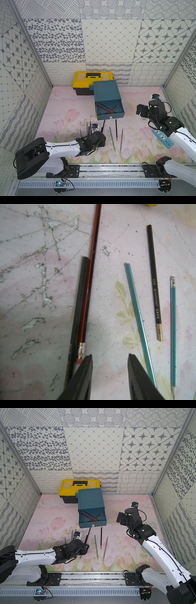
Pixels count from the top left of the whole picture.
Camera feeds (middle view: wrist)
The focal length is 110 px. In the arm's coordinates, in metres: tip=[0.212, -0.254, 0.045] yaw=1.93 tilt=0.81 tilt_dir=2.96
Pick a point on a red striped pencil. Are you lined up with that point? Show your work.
Red striped pencil: pixel (89, 289)
Going straight down, the gripper lands at: (96, 352)
Gap right in the image ≈ -0.013 m
Gap up in the image ≈ 0.066 m
Image right, in the arm's axes = (cos(yaw), sin(yaw)) = (cos(1.93), sin(1.93)) = (-0.352, 0.936)
Image up, in the arm's axes = (-sin(yaw), cos(yaw)) = (-0.936, -0.352)
Move = gap right * image right + gap up * image up = -0.013 * (-0.352, 0.936) + 0.066 * (-0.936, -0.352) = (-0.057, -0.035) m
Goal = tip + move = (0.212, -0.254) + (-0.057, -0.035) = (0.155, -0.289) m
Length of the move = sqrt((-0.057)^2 + (-0.035)^2) = 0.067 m
Lined up (within 0.02 m)? 0.067 >= 0.02, so no
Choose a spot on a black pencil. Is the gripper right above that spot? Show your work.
Black pencil: pixel (78, 305)
Going straight down, the gripper lands at: (96, 352)
Gap right in the image ≈ -0.025 m
Gap up in the image ≈ 0.048 m
Image right, in the arm's axes = (cos(yaw), sin(yaw)) = (cos(1.93), sin(1.93)) = (-0.352, 0.936)
Image up, in the arm's axes = (-sin(yaw), cos(yaw)) = (-0.936, -0.352)
Move = gap right * image right + gap up * image up = -0.025 * (-0.352, 0.936) + 0.048 * (-0.936, -0.352) = (-0.036, -0.040) m
Goal = tip + move = (0.212, -0.254) + (-0.036, -0.040) = (0.176, -0.294) m
Length of the move = sqrt((-0.036)^2 + (-0.040)^2) = 0.054 m
Lined up (within 0.02 m)? 0.054 >= 0.02, so no
